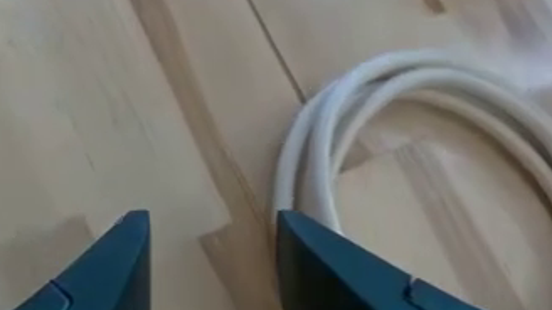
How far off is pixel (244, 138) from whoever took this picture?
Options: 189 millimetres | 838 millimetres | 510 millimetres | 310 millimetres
189 millimetres

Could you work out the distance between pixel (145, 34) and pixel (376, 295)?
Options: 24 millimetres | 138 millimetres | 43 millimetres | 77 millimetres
138 millimetres

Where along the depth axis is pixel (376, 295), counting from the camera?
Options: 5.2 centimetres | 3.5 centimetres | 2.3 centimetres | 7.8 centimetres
7.8 centimetres

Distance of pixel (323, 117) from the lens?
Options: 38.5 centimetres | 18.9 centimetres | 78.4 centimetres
18.9 centimetres

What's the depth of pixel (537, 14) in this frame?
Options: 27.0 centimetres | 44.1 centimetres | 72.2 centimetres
27.0 centimetres

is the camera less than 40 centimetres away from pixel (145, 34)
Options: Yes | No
Yes

